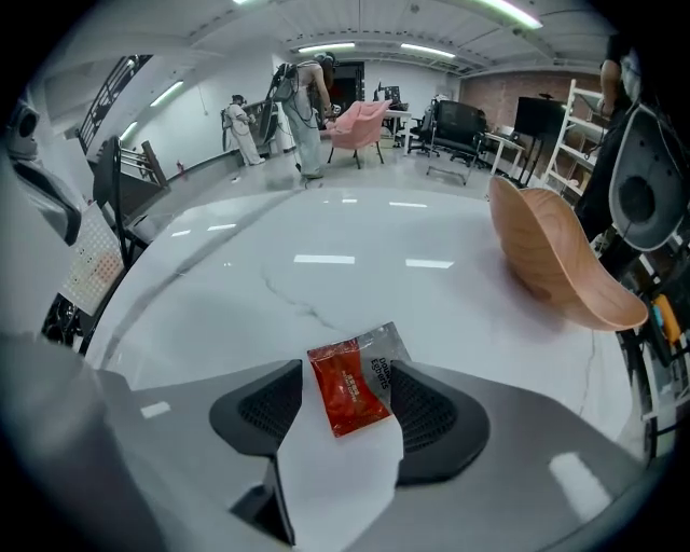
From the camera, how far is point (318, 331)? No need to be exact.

Roughly 5 inches

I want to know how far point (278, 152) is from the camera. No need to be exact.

Roughly 113 inches

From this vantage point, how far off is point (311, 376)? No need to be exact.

Roughly 4 inches

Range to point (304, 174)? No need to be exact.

Roughly 61 inches

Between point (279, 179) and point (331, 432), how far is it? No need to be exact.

Roughly 88 inches

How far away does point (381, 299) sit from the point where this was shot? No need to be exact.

Roughly 6 inches

